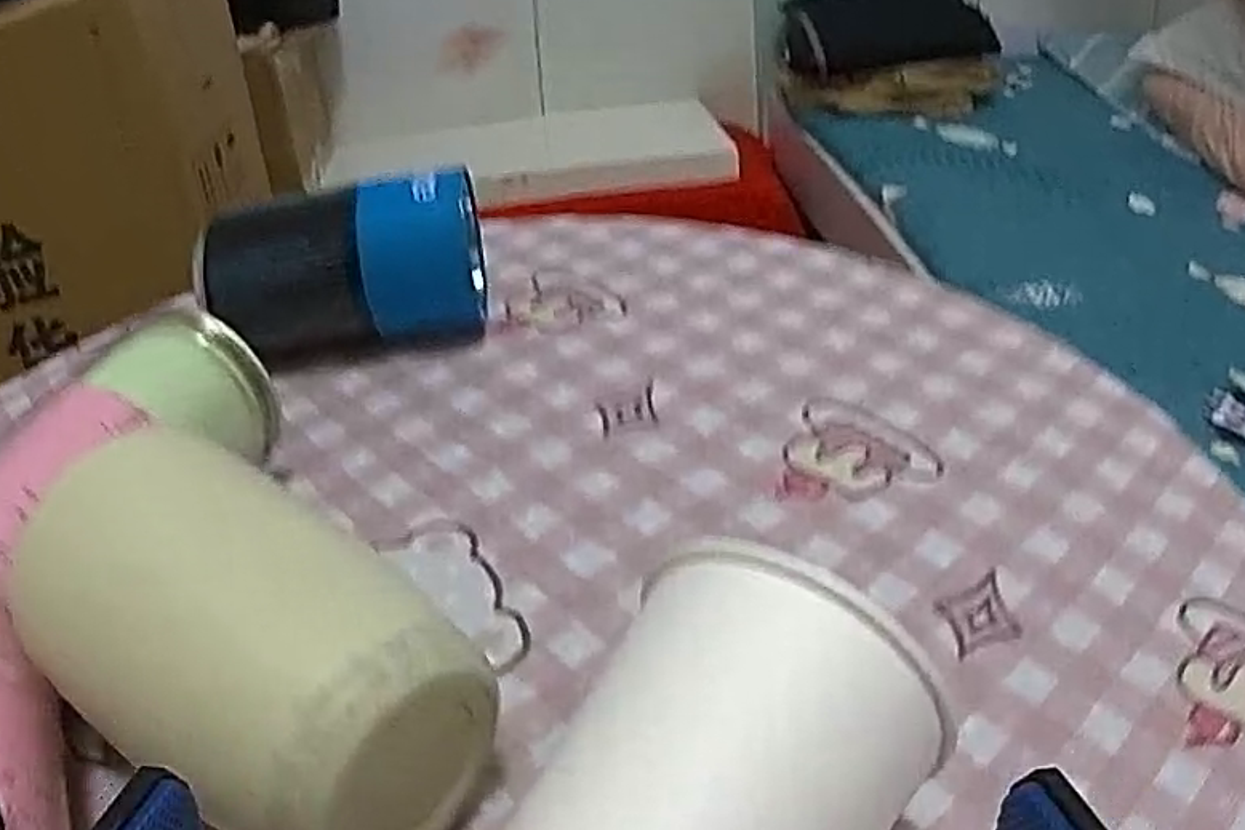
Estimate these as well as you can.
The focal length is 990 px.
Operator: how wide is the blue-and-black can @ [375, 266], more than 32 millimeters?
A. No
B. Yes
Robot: B
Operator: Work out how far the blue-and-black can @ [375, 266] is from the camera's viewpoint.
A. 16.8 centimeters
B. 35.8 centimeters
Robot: B
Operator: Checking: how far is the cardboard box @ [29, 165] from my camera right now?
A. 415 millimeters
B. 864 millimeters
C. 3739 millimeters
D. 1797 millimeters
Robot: B
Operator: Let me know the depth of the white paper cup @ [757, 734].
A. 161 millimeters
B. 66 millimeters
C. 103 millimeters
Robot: A
